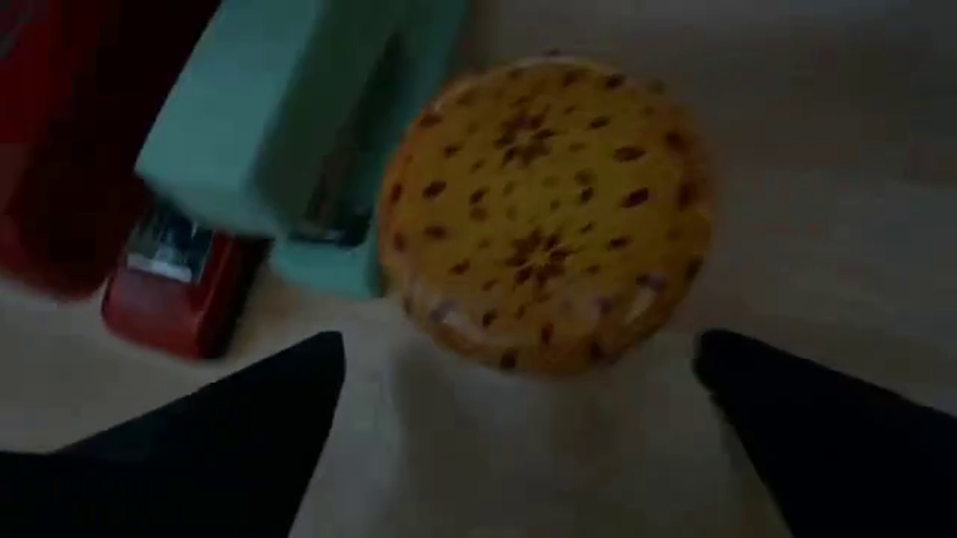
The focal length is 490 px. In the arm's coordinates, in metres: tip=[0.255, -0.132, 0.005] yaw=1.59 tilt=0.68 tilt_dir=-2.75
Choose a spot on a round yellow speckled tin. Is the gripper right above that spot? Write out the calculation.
Round yellow speckled tin: at (542, 209)
Going straight down, the gripper lands at: (526, 354)
Gap right in the image ≈ 0.008 m
Gap up in the image ≈ 0.024 m
Image right, in the arm's axes = (cos(yaw), sin(yaw)) = (cos(1.59), sin(1.59)) = (-0.019, 1.000)
Image up, in the arm's axes = (-sin(yaw), cos(yaw)) = (-1.000, -0.019)
Move = gap right * image right + gap up * image up = 0.008 * (-0.019, 1.000) + 0.024 * (-1.000, -0.019) = (-0.024, 0.008) m
Target = tip + move = (0.255, -0.132) + (-0.024, 0.008) = (0.231, -0.124) m
Distance to move = sqrt((-0.024)^2 + 0.008^2) = 0.025 m
Lined up (within 0.02 m)? 0.025 >= 0.02, so no
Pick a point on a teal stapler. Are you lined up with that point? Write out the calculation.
Teal stapler: at (299, 135)
Going straight down, the gripper lands at: (526, 354)
Gap right in the image ≈ -0.039 m
Gap up in the image ≈ 0.042 m
Image right, in the arm's axes = (cos(yaw), sin(yaw)) = (cos(1.59), sin(1.59)) = (-0.019, 1.000)
Image up, in the arm's axes = (-sin(yaw), cos(yaw)) = (-1.000, -0.019)
Move = gap right * image right + gap up * image up = -0.039 * (-0.019, 1.000) + 0.042 * (-1.000, -0.019) = (-0.041, -0.040) m
Target = tip + move = (0.255, -0.132) + (-0.041, -0.040) = (0.214, -0.172) m
Distance to move = sqrt((-0.041)^2 + (-0.040)^2) = 0.057 m
Lined up (within 0.02 m)? 0.057 >= 0.02, so no
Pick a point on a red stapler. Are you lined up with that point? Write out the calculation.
Red stapler: at (90, 165)
Going straight down, the gripper lands at: (526, 354)
Gap right in the image ≈ -0.086 m
Gap up in the image ≈ 0.039 m
Image right, in the arm's axes = (cos(yaw), sin(yaw)) = (cos(1.59), sin(1.59)) = (-0.019, 1.000)
Image up, in the arm's axes = (-sin(yaw), cos(yaw)) = (-1.000, -0.019)
Move = gap right * image right + gap up * image up = -0.086 * (-0.019, 1.000) + 0.039 * (-1.000, -0.019) = (-0.037, -0.087) m
Target = tip + move = (0.255, -0.132) + (-0.037, -0.087) = (0.218, -0.219) m
Distance to move = sqrt((-0.037)^2 + (-0.087)^2) = 0.095 m
Lined up (within 0.02 m)? 0.095 >= 0.02, so no
